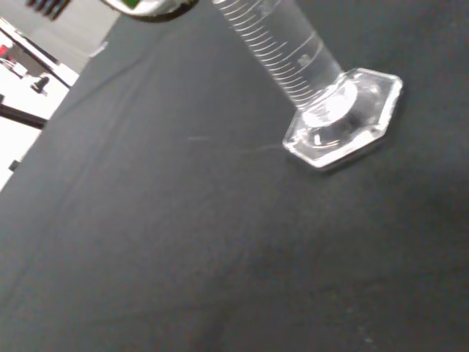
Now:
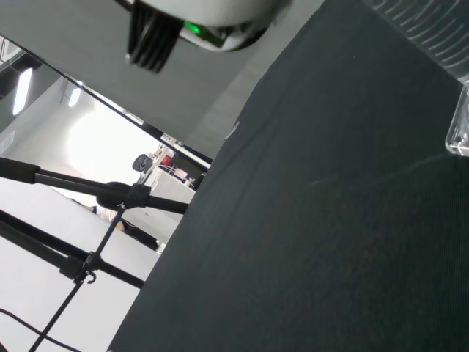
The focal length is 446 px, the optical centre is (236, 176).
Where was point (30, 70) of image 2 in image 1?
out of view
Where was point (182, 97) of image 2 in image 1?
out of view
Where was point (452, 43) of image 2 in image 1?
[299, 88]
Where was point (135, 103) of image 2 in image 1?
out of view
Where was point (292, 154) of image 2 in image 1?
[168, 103]
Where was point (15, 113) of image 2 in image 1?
out of view
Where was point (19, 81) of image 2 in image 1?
out of view
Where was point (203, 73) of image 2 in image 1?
out of view
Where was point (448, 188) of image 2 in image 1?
[281, 171]
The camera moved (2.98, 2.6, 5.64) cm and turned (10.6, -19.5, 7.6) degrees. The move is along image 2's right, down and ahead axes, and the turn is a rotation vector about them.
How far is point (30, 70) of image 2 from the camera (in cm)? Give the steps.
In image 1: out of view, so can't triangulate
Estimated depth ≈ 573.6 cm
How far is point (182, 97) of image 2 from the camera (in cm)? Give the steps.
In image 1: out of view, so can't triangulate
Estimated depth ≈ 190.9 cm
